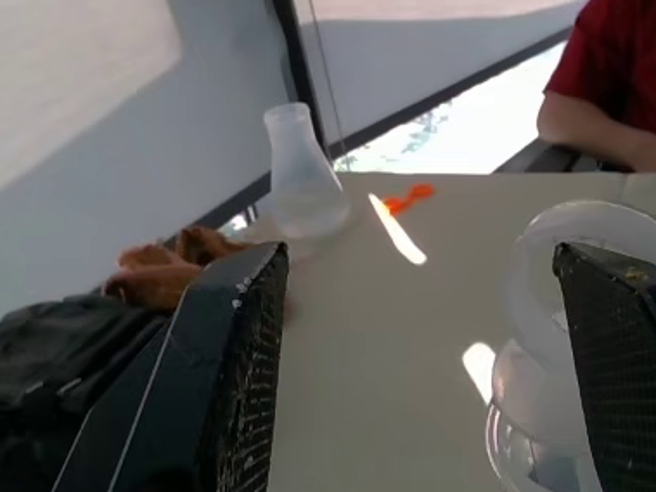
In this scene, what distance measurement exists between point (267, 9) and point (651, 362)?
1.065 metres

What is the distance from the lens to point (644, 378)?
74 mm

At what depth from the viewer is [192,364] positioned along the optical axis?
0.068m

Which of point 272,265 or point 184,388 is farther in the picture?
point 272,265

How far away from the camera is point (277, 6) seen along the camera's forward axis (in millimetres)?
1063

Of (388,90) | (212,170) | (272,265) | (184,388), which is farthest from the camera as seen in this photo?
(388,90)

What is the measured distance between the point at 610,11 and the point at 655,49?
0.333 feet

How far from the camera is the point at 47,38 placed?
0.778m

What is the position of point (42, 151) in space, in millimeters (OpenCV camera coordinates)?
(-325, -108, 786)

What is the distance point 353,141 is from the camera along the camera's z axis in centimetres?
121.1

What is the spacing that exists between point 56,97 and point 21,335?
38.3 cm

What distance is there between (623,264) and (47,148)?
2.627 feet

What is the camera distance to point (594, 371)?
92 millimetres

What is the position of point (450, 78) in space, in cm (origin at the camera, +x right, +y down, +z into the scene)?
(24.5, -33.6, 134.9)

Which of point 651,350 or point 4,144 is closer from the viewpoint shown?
point 651,350

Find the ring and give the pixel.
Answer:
(539,286)

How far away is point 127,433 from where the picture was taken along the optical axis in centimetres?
6.4

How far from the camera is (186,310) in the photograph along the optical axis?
76mm
